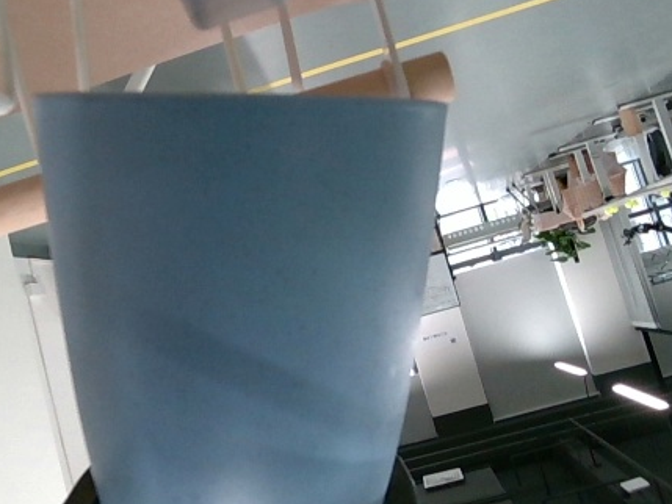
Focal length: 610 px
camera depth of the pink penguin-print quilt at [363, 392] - Pink penguin-print quilt not found
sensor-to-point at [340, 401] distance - 10.6 centimetres
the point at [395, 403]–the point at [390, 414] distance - 0.2 centimetres
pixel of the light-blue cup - [238, 338]
